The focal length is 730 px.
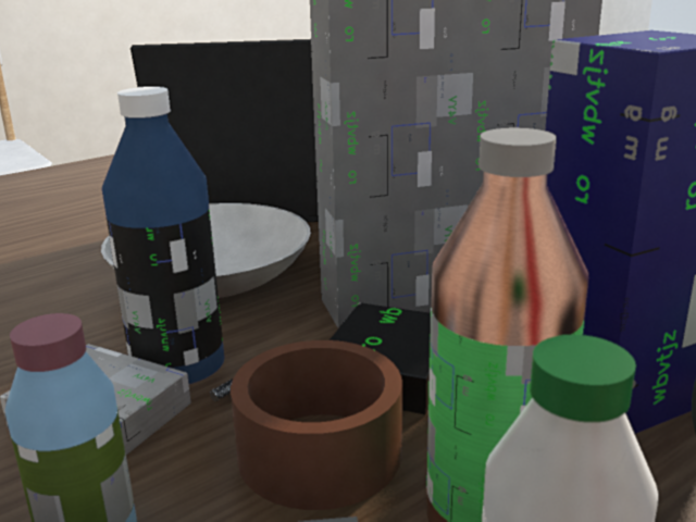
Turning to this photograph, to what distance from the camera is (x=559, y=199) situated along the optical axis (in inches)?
16.38

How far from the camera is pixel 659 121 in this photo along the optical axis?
353 mm

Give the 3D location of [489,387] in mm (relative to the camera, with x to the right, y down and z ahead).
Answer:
(60, 53, 310)

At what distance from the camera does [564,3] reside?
0.513m

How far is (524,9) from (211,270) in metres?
0.279

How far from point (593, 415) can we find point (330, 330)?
35.6 cm

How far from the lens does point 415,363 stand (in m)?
0.460

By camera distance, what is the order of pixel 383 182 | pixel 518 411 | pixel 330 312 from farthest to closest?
pixel 330 312
pixel 383 182
pixel 518 411

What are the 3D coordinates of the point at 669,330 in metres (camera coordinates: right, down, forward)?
(0.180, 0.039, 0.414)

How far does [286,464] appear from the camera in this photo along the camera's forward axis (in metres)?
0.372

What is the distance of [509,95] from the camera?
0.527m

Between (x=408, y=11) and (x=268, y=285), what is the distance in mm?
266

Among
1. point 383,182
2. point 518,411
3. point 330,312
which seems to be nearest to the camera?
point 518,411

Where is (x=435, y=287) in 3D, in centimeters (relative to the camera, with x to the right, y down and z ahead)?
(3.8, 1.2, 31.9)

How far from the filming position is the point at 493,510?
0.239 meters

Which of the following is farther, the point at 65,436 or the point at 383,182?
the point at 383,182

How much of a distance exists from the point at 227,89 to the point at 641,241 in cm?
44.1

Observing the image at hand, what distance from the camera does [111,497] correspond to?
34.3 cm

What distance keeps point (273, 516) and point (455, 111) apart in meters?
0.299

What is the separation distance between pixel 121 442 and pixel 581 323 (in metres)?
0.219

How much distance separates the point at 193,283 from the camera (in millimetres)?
472

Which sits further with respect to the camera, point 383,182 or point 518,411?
point 383,182

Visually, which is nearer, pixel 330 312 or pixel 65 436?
pixel 65 436
